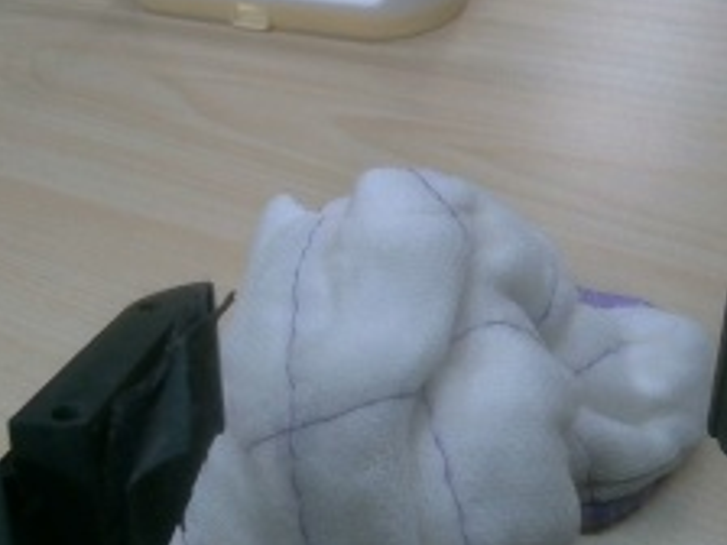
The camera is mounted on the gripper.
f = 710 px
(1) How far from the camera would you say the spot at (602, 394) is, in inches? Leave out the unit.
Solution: 5.8
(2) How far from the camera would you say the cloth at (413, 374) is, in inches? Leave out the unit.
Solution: 4.5
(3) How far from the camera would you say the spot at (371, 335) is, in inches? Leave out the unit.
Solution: 4.7
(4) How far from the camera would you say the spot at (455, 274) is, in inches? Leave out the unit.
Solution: 5.1
